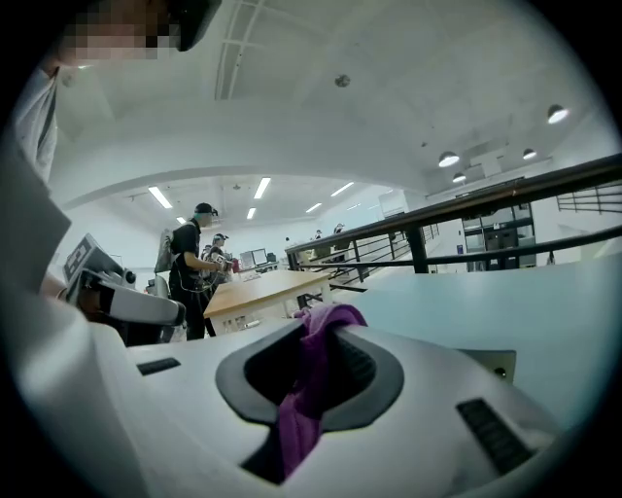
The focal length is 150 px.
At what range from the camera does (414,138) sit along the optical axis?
103.71 inches

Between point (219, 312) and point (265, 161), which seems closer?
point (219, 312)

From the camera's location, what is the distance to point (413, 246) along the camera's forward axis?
0.618 m

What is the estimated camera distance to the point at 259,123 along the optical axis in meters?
1.729

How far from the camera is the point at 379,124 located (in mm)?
2386

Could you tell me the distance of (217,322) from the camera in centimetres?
63.6

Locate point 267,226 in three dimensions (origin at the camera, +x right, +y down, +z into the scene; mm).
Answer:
(-1783, -797, 5693)

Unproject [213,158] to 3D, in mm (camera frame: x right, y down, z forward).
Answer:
(-1223, -1087, 1450)

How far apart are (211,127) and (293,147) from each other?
1222 millimetres

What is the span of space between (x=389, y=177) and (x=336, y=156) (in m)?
1.660

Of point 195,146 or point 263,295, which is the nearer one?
point 263,295

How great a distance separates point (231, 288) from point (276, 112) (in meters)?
2.613

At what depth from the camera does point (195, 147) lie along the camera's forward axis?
1328mm

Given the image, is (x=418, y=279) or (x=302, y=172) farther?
(x=302, y=172)

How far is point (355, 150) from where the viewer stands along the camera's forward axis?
2.636 meters

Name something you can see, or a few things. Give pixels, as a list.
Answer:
- cloth (309,384)

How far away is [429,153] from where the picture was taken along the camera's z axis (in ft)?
10.051

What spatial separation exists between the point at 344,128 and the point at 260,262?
152.60 inches
